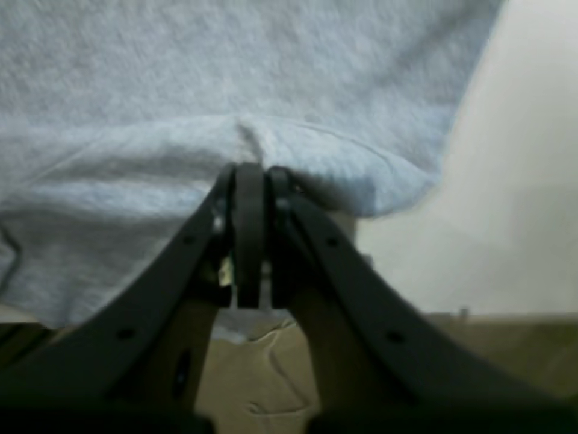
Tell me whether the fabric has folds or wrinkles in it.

Yes, the fabric is folded and wrinkled.

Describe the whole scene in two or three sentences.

A black gripper reaches in from the bottom of the view and meets a folded, rumpled grey cloth. The cloth lies on a pale, smooth surface. Below the surface's edge is a blurry brownish area with a thin, curving cord.

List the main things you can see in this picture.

Grey cloth, black gripper, pale surface, thin cord

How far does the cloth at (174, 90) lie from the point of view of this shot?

Roughly 5.2 inches

